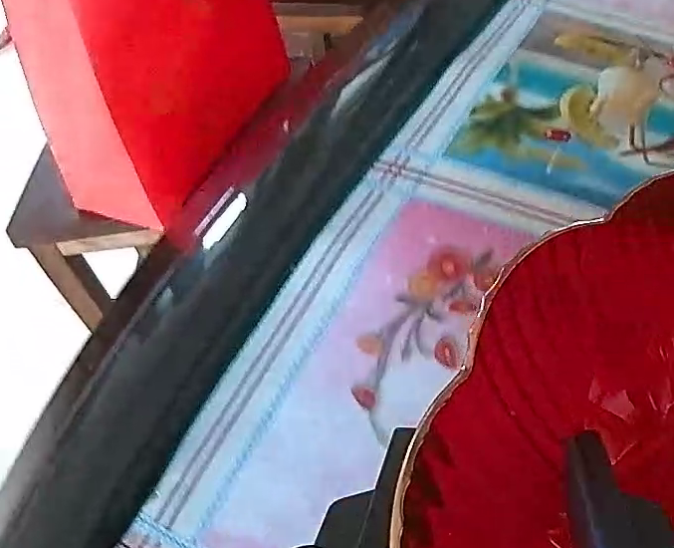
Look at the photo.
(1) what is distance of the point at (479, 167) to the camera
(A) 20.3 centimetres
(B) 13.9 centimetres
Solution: A
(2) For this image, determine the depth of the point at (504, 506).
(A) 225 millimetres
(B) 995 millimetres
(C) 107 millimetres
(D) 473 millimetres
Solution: C
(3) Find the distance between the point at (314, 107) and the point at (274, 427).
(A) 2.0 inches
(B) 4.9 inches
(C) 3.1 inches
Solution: B
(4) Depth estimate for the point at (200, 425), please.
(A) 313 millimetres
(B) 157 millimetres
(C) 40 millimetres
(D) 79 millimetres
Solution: B
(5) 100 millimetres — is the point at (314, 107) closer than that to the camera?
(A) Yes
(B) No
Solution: B
